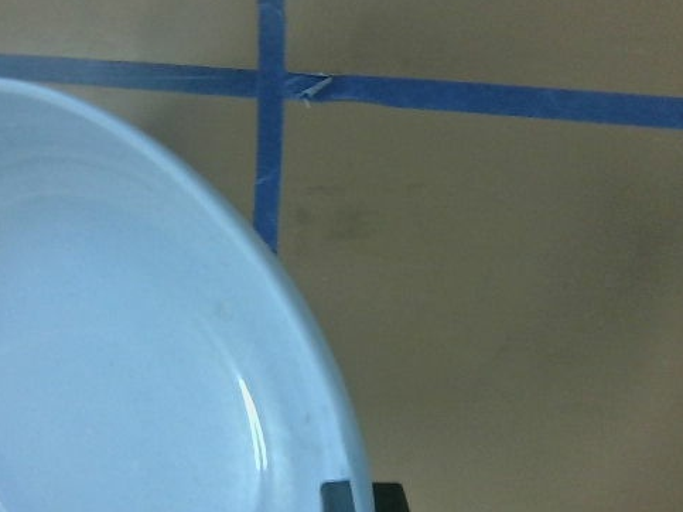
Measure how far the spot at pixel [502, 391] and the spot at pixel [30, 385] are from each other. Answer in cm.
17 cm
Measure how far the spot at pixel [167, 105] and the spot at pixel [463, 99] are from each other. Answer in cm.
11 cm
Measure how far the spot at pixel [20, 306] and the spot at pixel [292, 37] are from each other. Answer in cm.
13 cm
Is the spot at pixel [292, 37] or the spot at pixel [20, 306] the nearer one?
the spot at pixel [20, 306]
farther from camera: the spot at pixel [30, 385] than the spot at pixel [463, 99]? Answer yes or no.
no
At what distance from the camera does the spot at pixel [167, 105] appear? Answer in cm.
25 cm
